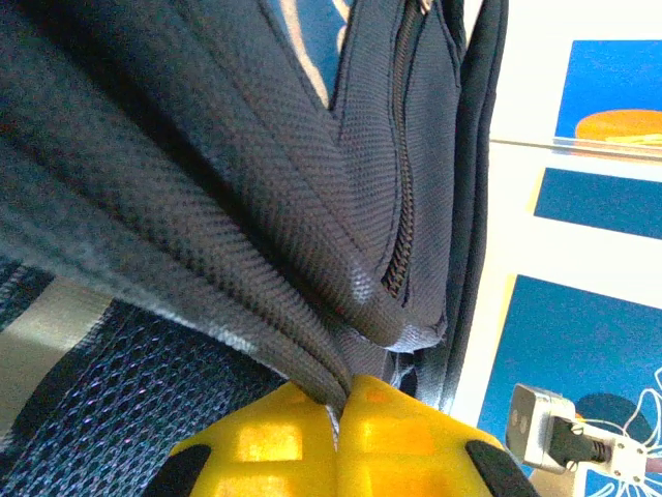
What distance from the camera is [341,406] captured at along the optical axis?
0.077m

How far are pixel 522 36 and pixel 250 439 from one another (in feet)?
1.961

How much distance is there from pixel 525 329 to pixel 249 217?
0.735 metres

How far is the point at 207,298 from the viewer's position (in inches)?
2.41

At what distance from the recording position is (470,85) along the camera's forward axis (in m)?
0.231

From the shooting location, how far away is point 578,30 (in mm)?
480

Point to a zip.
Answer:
(405, 220)

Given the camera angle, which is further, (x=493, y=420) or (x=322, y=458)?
(x=493, y=420)

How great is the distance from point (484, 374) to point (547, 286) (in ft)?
0.616

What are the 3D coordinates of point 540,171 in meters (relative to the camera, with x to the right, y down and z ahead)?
(0.384, -0.141, 0.744)

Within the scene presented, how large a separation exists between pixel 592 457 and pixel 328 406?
21.8cm

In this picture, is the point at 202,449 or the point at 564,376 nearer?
the point at 202,449

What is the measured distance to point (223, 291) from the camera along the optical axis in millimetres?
63

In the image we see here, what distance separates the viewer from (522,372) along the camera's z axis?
2.254ft

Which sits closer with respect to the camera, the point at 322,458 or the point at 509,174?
the point at 322,458

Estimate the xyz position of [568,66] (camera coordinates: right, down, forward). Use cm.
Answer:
(31.8, -24.3, 54.1)

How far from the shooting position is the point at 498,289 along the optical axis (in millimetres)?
729

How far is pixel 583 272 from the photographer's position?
26.90 inches
